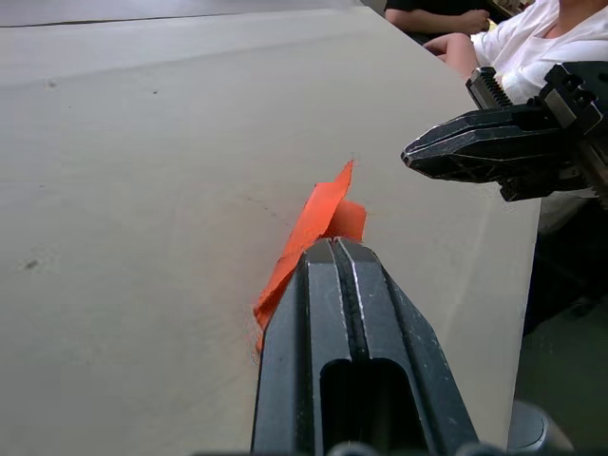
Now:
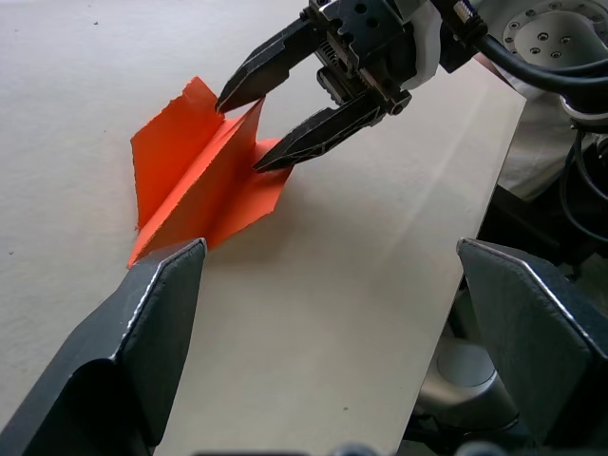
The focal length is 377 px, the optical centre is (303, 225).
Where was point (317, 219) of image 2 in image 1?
hidden
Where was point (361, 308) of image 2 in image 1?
hidden
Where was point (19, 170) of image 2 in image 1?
[95, 252]
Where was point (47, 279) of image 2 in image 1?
[131, 373]
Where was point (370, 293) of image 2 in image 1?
hidden
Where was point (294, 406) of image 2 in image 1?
out of view
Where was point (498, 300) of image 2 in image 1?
on the gripper
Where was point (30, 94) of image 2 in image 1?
[100, 168]
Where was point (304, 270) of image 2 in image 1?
hidden
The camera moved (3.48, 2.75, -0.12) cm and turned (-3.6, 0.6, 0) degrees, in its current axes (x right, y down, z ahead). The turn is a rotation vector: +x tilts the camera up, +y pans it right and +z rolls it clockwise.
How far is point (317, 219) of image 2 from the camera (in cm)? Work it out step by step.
Same point in image 1: hidden, so can't triangulate
Depth ≈ 23.8 cm
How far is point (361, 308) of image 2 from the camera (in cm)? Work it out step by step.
Same point in image 1: hidden, so can't triangulate
Depth ≈ 21.4 cm
